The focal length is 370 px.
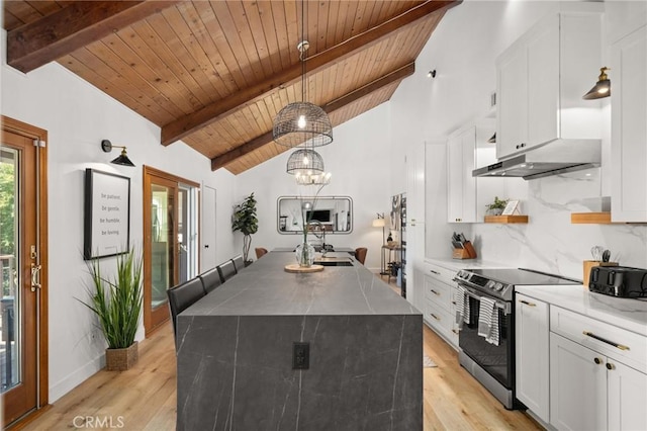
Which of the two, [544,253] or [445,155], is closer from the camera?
[544,253]

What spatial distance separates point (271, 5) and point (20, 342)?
3.06 metres

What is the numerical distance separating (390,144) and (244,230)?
401cm

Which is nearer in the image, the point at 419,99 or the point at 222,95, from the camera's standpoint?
the point at 222,95

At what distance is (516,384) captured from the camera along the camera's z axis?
248 centimetres

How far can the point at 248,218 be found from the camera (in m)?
8.35

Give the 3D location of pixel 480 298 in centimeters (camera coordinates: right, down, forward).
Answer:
(121, 64, 283)

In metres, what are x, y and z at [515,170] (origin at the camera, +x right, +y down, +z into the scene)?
(1.53, -0.36, 2.94)

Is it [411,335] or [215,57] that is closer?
[411,335]

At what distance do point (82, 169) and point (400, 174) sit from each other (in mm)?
6086

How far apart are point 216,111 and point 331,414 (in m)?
3.58

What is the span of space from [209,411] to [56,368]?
1.76 meters

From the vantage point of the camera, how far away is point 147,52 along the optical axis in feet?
9.57

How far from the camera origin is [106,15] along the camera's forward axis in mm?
2211

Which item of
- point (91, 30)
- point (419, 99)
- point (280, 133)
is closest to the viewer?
point (91, 30)

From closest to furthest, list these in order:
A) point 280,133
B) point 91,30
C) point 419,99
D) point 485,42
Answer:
point 91,30 < point 280,133 < point 485,42 < point 419,99

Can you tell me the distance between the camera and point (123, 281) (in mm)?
3166

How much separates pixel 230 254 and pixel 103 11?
252 inches

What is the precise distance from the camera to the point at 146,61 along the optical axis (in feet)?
9.93

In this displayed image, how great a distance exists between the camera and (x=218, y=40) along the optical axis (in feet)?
10.4

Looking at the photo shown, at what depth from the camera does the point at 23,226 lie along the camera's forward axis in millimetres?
2377

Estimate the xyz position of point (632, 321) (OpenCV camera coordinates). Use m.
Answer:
(1.36, 0.46, 1.61)

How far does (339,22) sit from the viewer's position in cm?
392
